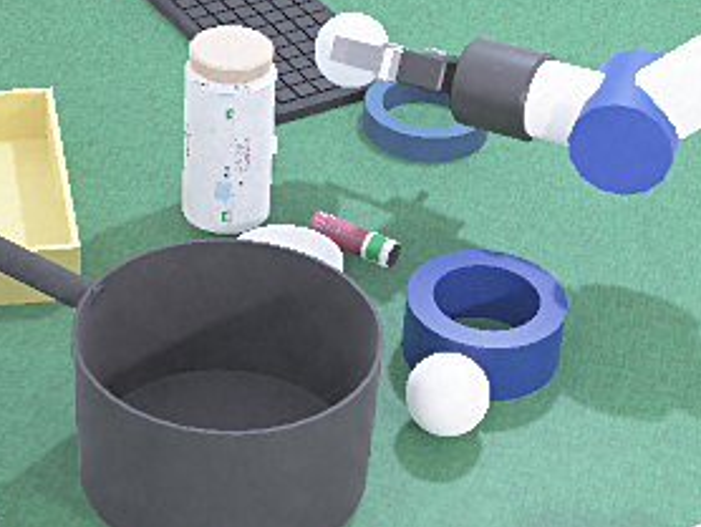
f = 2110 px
**Work out how far pixel (x=313, y=525) is from the camera's viewpoint. In meters, please. Roughly is fine.**
1.3 meters

**Work out how far the ball at (x=447, y=394) is from the camera's viewpoint. In meters, please. Roughly is fine.**
1.4 meters

**Work out how far the jar at (x=228, y=129) is from the camera's viewpoint. In meters, please. Roughly is fine.**
1.6 meters

**Work out how far the battery at (x=356, y=238) is from the camera's viewpoint. In meters, please. Roughly is fine.**
1.6 meters

**Work out how far pixel (x=548, y=293) is from the camera's viewpoint. In meters, please. Roughly is fine.**
1.5 meters

**Work out how far pixel (x=175, y=339) is from the camera's viewpoint. In meters, please. Roughly is fine.**
1.5 meters

**Does pixel (x=520, y=369) or pixel (x=417, y=144) sit farther from the camera?**
pixel (x=417, y=144)

**What's the 3D distance pixel (x=233, y=306) to the battery at (x=356, y=238)? In meters, please. Roughly is fine.**
0.2 meters

